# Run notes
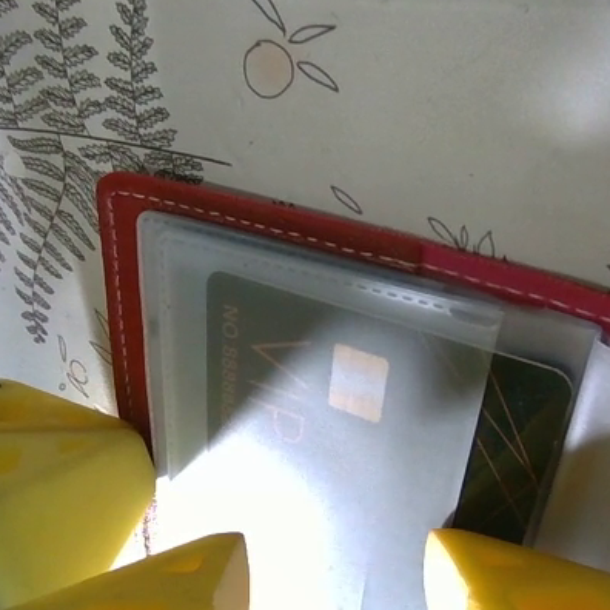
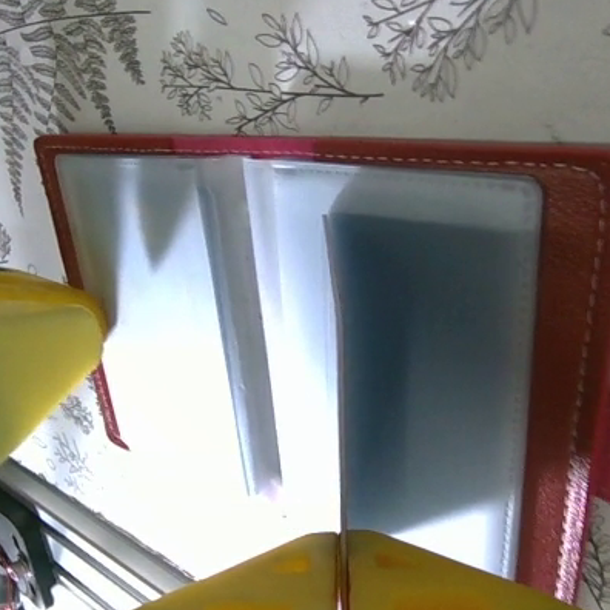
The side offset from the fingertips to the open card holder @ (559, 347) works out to 3.6 centimeters to the right.
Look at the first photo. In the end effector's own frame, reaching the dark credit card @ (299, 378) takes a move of 0.7 centimeters to the left, 2.3 centimeters up and 1.6 centimeters forward.
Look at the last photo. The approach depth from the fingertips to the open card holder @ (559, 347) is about 1.9 centimeters.
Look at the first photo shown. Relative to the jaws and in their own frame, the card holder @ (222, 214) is 1.9 centimeters to the left, 4.7 centimeters up and 2.7 centimeters forward.
